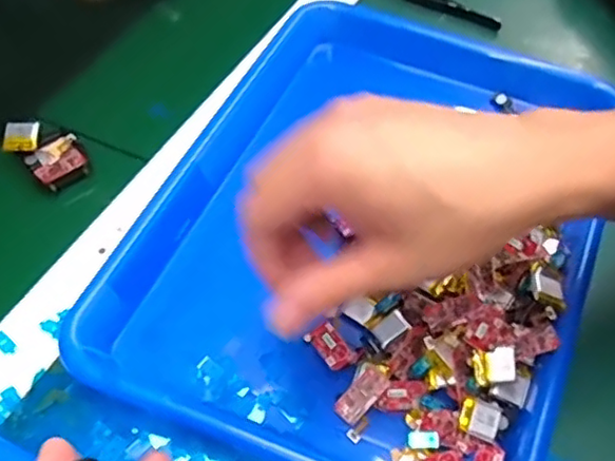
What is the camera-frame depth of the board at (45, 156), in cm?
42.2
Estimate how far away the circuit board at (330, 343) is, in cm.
35.4
